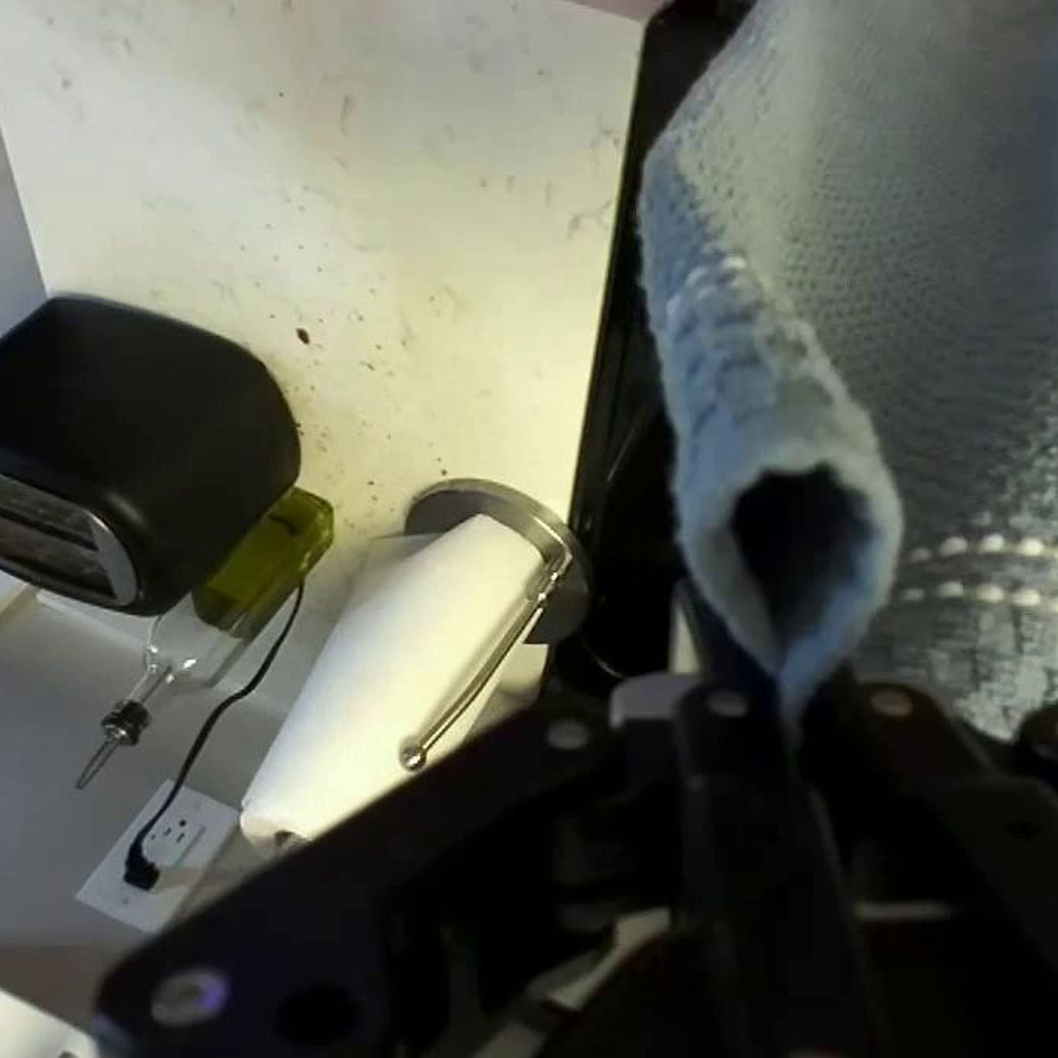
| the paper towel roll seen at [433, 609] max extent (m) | 0.294 |
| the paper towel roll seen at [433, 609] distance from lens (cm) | 83.3 |
